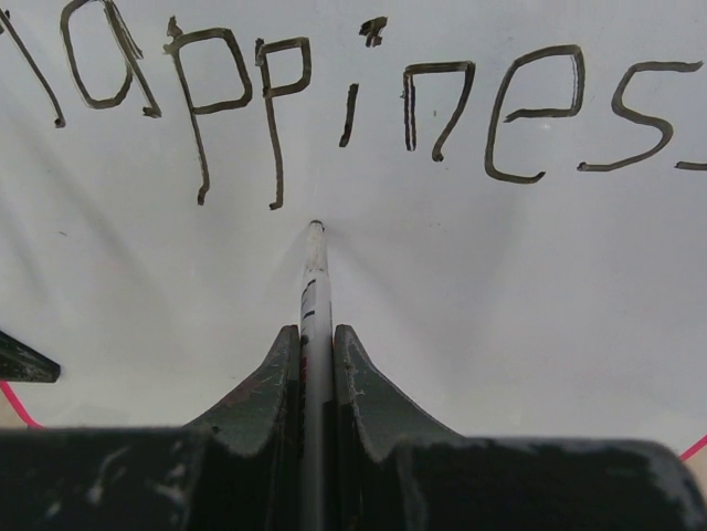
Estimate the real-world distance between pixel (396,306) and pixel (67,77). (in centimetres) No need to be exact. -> 15
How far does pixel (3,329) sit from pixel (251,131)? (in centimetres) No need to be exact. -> 17
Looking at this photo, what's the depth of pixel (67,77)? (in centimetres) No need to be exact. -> 15
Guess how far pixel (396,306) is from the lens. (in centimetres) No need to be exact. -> 22
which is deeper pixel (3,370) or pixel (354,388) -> pixel (3,370)
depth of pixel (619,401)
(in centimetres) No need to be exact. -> 27
